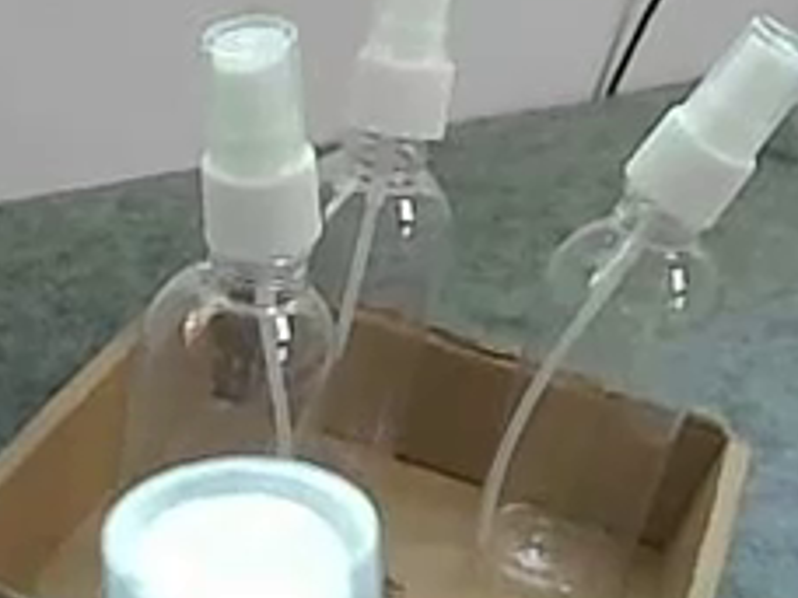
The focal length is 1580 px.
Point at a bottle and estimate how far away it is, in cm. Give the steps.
Pixel: (631, 274)
Endpoints: (522, 589), (728, 50)
Size in pixels = √((728 − 522)² + (589 − 50)²) = 577 px
True size ≈ 14.1 cm
Depth = focal length × true size / size in pixels = 1580 × 14.1 / 577 = 38.6 cm
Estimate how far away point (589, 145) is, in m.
0.629
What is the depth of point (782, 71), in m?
0.322
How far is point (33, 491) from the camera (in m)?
0.358
